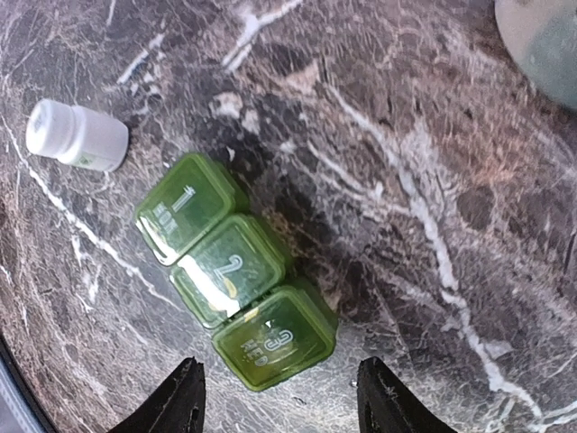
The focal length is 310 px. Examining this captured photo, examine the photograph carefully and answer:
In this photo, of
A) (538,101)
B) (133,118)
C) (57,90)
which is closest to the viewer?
(538,101)

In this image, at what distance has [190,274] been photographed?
10.8cm

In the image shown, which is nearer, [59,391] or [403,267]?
[403,267]

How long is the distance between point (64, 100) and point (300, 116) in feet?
0.566

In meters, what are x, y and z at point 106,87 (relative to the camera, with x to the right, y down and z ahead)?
(-0.105, -0.079, 0.156)

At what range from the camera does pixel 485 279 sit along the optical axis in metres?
0.099

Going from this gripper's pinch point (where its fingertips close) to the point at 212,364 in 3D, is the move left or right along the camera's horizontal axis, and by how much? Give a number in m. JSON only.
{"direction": "left", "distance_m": 0.033}

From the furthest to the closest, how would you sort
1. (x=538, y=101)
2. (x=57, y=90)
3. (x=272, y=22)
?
(x=57, y=90)
(x=272, y=22)
(x=538, y=101)

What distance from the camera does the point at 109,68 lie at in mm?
155

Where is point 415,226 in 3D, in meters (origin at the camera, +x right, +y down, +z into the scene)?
(0.050, 0.004, 0.108)

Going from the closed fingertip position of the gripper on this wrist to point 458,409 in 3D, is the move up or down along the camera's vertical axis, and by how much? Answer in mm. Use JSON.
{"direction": "down", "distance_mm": 31}

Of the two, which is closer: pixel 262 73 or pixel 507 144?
pixel 507 144

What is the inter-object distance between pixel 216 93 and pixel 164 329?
0.391ft

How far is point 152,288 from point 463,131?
158 millimetres

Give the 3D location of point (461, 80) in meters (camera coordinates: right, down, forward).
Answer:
(0.071, -0.054, 0.099)

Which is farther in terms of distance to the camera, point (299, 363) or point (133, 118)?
point (133, 118)

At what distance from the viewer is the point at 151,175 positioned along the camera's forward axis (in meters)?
0.144

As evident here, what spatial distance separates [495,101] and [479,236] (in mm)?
54

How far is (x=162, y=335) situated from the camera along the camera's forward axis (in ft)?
0.477

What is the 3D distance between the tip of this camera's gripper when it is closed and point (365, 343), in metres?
0.040

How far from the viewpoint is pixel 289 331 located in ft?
0.316

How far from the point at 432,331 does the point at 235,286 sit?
7.8cm

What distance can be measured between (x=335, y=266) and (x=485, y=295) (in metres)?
0.062

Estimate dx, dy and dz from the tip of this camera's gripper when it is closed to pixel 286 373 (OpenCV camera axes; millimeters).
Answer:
(2, 2, 4)

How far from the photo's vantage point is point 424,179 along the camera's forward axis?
0.348ft

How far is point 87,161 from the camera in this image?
130 mm

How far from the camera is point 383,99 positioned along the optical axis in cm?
10.9
